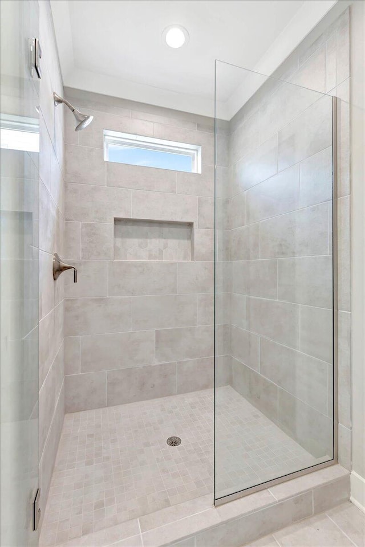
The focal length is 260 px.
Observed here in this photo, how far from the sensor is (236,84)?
1104 millimetres

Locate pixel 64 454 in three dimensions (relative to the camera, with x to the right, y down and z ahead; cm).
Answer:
(-68, 104, 147)

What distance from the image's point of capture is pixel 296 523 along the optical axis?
1.12 metres

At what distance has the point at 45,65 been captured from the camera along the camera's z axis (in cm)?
127

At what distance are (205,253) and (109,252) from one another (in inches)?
32.6

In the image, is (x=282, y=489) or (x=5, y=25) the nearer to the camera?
(x=5, y=25)

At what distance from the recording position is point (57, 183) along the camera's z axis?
1614 mm

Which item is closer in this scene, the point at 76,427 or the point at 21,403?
the point at 21,403

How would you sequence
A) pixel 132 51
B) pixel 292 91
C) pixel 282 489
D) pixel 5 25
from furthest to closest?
pixel 132 51
pixel 292 91
pixel 282 489
pixel 5 25

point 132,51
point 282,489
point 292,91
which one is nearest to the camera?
point 282,489

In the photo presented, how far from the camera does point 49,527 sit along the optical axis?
1.03m

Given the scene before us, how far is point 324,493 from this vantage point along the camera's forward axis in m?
1.19

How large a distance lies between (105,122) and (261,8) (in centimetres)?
126

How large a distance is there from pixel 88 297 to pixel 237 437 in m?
1.41

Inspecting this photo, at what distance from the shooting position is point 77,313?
198cm

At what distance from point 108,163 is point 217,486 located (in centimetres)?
215

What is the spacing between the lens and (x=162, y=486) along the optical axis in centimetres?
124

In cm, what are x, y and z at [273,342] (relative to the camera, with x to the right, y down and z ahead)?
(46, 35, 130)

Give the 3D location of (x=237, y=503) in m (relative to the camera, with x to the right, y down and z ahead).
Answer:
(0.23, 0.95, 1.06)

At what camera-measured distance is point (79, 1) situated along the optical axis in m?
1.40

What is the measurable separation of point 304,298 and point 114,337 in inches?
56.5

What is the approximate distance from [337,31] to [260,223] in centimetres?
107
